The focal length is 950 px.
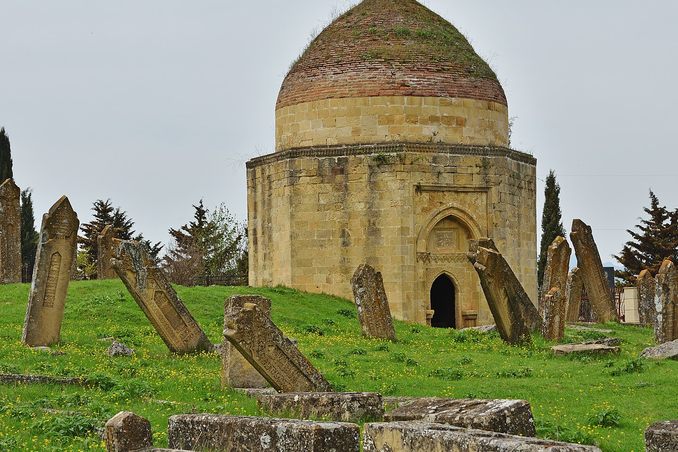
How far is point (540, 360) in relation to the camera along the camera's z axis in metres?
17.5

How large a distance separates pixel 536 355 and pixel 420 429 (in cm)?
1115

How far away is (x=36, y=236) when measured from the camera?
4908cm

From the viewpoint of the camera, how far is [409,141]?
28.4 metres

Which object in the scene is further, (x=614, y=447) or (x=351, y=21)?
(x=351, y=21)

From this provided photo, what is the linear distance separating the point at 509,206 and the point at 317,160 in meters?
6.10

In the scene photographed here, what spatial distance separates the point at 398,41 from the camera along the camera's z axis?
29.9 m

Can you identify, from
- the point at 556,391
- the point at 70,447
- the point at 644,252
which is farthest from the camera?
the point at 644,252

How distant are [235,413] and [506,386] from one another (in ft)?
14.9

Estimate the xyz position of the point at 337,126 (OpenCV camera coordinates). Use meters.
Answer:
(-0.03, -3.02, 28.83)

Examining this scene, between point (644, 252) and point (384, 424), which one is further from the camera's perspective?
point (644, 252)

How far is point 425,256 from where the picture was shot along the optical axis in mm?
28467

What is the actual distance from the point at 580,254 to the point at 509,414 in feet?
60.1

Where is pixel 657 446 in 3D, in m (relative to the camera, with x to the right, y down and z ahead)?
(2.67, 1.85, 7.97)

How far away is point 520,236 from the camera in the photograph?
97.6 ft

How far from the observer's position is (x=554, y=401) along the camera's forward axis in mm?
12319

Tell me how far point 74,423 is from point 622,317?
1060 inches

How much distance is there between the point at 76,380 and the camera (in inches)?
520

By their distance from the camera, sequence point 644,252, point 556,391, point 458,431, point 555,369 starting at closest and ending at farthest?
point 458,431 < point 556,391 < point 555,369 < point 644,252

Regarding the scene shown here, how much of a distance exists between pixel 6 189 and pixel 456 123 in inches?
530

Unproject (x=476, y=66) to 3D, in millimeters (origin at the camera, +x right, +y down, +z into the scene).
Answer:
(4427, -5139, 30390)

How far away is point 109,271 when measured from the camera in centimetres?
2972

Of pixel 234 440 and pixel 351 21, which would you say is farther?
pixel 351 21
